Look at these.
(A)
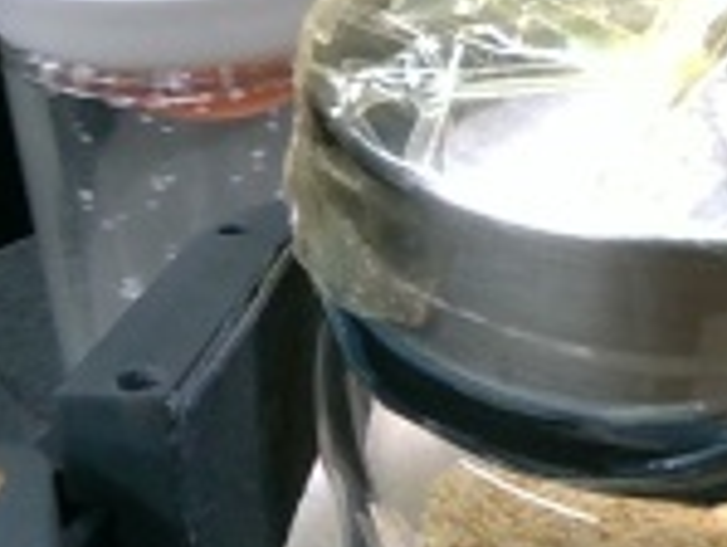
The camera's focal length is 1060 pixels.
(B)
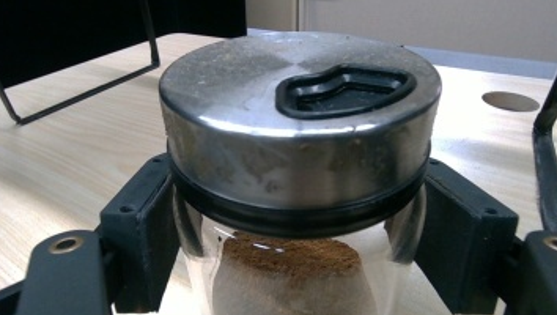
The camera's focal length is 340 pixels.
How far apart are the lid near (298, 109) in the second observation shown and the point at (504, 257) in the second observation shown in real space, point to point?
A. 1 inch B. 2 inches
B
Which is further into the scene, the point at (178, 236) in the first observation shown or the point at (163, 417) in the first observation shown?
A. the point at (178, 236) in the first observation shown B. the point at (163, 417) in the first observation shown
A
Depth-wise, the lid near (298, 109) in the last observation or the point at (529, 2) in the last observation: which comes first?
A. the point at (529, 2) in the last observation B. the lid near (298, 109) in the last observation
B
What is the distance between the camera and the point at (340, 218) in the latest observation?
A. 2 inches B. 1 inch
A
